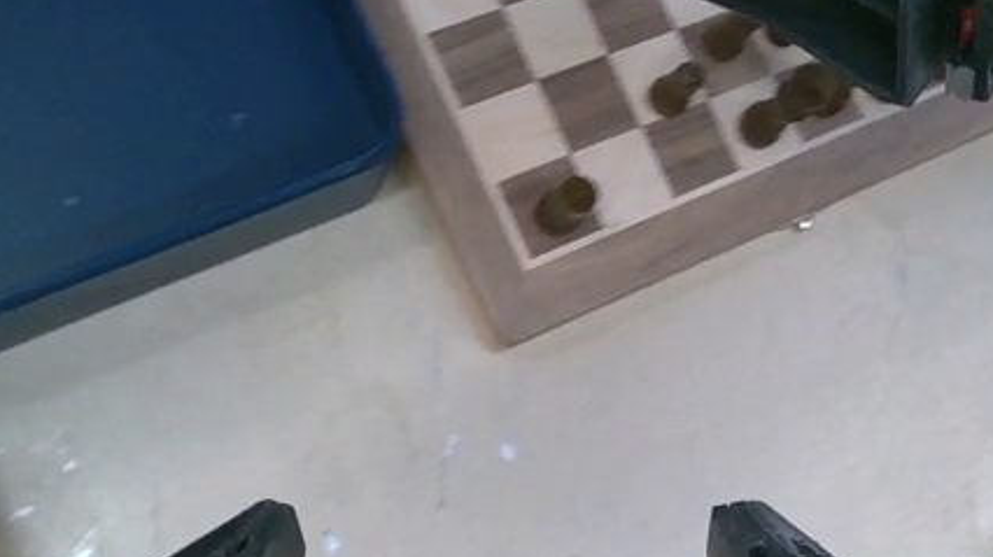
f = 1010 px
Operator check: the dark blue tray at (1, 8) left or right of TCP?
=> Left
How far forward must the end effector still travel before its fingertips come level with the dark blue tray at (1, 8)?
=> 23.9 cm
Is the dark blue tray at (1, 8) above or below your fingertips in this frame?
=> Above
